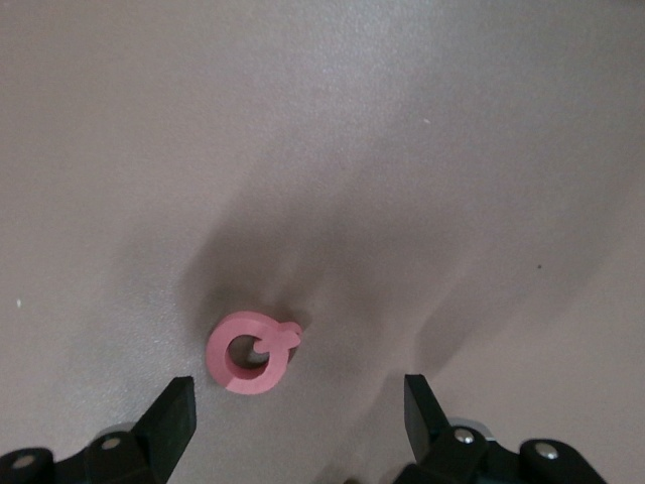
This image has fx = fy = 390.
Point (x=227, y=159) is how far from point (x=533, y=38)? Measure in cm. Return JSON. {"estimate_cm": 12}
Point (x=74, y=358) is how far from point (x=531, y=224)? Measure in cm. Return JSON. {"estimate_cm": 19}
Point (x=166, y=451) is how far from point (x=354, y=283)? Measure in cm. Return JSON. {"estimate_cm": 9}
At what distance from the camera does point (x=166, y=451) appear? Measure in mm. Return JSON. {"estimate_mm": 123}
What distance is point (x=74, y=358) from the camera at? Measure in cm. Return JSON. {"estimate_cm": 16}
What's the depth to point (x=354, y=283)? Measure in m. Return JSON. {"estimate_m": 0.16}
